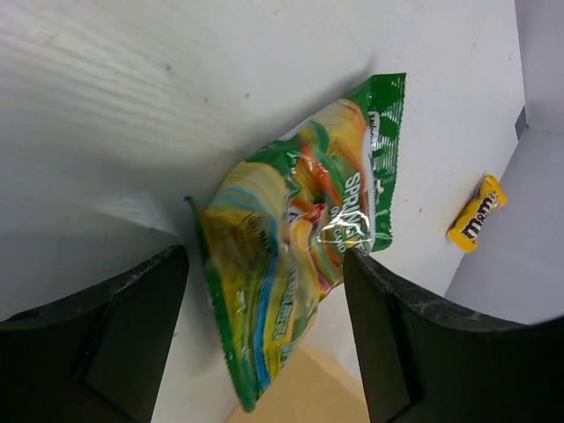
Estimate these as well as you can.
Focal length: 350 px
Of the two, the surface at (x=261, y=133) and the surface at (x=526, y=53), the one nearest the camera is the surface at (x=261, y=133).
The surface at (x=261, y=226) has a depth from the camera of 0.142 m.
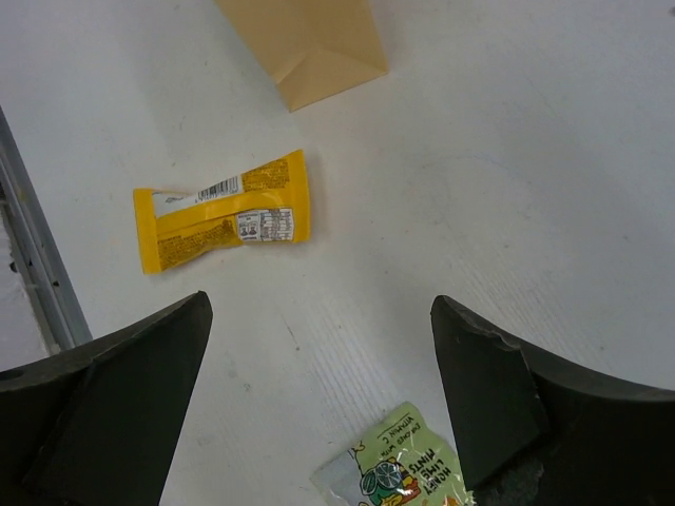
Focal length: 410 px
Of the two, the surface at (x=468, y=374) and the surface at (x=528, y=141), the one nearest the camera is the surface at (x=468, y=374).
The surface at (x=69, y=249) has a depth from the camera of 0.359 m.
